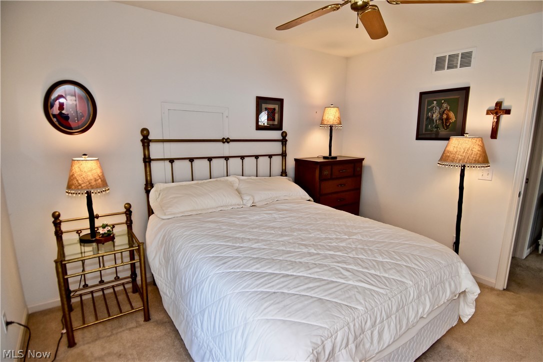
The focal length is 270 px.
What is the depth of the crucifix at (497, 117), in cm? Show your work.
Edges: (508, 108), (491, 139)
Physical span ≈ 32.4 cm
Span in pixels = √((508 - 491)² + (139 - 108)²) = 35 px
Distance from the camera = focal length · physical span / span in pixels = 270 · 32.4 / 35 = 249.9 cm
